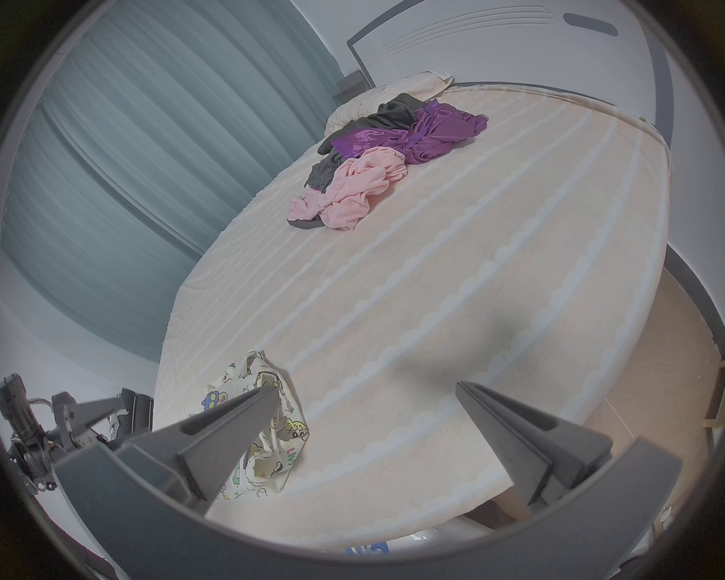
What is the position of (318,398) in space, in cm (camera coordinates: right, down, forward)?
(-5.4, 13.3, 21.9)

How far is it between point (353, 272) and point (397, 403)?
18.9 cm

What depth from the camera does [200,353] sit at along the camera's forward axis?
1.476ft

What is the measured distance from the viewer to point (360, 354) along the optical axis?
223mm

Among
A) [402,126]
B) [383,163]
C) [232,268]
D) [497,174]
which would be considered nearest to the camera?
[497,174]

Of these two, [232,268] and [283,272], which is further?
[232,268]

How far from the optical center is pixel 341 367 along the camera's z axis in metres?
0.23

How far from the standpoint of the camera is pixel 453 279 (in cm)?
21.1

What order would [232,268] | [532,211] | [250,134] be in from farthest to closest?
[250,134]
[232,268]
[532,211]

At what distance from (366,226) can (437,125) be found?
0.27 meters

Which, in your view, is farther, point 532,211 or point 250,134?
point 250,134

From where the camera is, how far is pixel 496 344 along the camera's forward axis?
0.16m

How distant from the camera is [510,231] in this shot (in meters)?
0.20

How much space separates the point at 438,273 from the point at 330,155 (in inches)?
14.22

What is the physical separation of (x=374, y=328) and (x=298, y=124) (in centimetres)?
154.7

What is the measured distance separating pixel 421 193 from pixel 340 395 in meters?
0.33

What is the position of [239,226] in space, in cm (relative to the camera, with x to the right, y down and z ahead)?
(-62.0, -32.5, 86.5)

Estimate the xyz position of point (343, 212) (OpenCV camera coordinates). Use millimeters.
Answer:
(-33, -139, 336)

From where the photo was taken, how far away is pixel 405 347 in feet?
0.66

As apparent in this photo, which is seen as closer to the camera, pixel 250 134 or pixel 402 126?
pixel 402 126

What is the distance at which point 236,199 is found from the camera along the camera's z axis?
120.1 cm

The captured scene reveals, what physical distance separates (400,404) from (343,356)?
0.09 metres

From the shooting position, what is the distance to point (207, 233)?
122.1 cm
